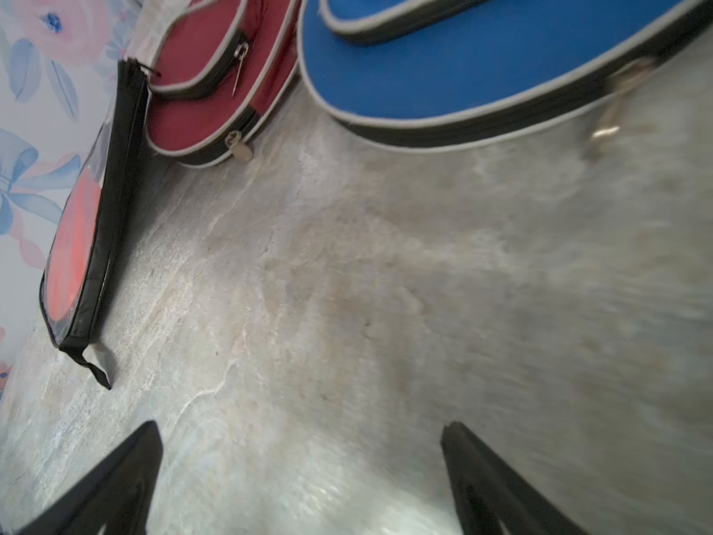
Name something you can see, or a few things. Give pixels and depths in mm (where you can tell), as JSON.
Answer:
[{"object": "black mesh pouch", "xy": [77, 240]}, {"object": "maroon case", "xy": [202, 102], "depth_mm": 219}, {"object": "blue case", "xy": [456, 78], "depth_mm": 135}]

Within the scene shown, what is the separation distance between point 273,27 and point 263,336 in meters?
0.196

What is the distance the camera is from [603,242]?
4.97 inches

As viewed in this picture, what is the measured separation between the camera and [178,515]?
16.9 centimetres

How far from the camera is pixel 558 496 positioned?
0.113 m

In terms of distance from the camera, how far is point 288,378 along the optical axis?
0.538 ft

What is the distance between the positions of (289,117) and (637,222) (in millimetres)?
198

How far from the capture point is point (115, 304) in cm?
25.8

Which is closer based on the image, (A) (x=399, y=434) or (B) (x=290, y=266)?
(A) (x=399, y=434)

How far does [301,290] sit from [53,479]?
0.300 m

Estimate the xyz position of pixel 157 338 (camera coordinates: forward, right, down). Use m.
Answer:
(0.220, -0.160, 0.054)

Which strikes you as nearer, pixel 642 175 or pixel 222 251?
pixel 642 175

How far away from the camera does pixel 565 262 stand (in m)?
0.129

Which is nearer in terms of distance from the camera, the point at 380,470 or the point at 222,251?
the point at 380,470

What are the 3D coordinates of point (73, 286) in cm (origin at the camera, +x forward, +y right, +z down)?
(24.6, -26.8, 1.7)

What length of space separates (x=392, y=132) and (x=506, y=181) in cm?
5.5

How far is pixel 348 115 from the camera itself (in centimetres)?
15.7

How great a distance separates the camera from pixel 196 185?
0.814 feet
